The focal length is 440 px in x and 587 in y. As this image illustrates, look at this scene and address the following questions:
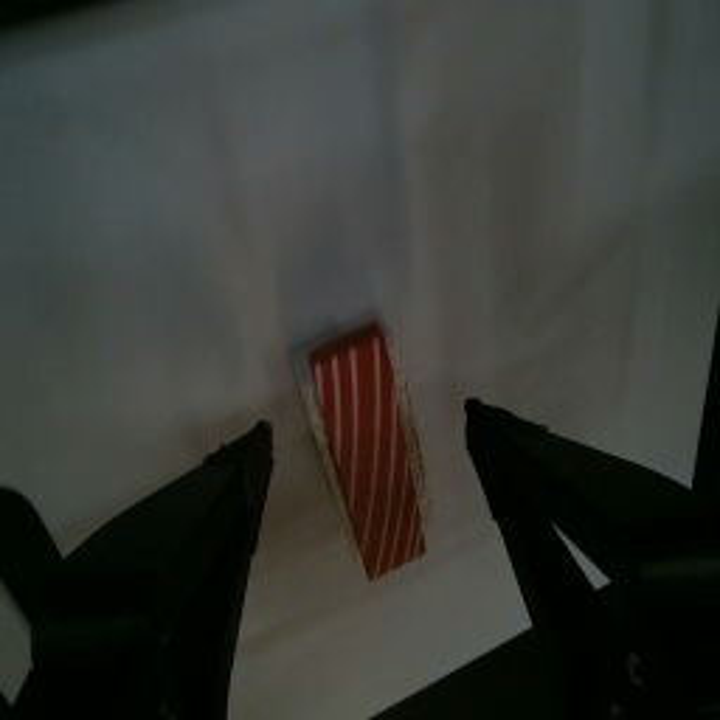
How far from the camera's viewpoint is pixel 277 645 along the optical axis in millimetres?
220

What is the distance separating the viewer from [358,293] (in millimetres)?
169

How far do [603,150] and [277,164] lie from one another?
0.430 ft

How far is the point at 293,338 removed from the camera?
169 millimetres

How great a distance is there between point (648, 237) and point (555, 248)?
0.049m

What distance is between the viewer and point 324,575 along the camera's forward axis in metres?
0.213

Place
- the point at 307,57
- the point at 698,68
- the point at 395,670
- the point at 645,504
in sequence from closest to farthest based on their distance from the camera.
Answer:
the point at 645,504 < the point at 307,57 < the point at 698,68 < the point at 395,670

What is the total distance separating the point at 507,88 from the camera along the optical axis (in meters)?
0.158

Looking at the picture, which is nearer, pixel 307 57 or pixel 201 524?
pixel 201 524

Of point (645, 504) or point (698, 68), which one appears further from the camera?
point (698, 68)

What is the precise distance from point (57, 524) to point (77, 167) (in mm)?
103

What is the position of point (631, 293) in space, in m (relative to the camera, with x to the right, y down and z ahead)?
(0.131, -0.025, 0.204)

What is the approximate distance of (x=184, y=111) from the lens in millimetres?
135

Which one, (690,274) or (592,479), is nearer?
(592,479)

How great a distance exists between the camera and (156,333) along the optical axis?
15.5cm

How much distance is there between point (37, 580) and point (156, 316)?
0.322 feet

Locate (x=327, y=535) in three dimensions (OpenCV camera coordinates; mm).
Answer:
(-12, 61, 205)

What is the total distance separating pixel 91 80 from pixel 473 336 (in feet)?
0.502

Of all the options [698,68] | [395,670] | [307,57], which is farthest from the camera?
[395,670]

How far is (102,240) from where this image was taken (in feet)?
0.462

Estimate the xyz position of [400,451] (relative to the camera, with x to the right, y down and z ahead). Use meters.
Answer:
(0.019, 0.025, 0.170)

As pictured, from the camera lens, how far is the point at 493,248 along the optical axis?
0.178 metres

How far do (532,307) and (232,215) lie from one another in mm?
130
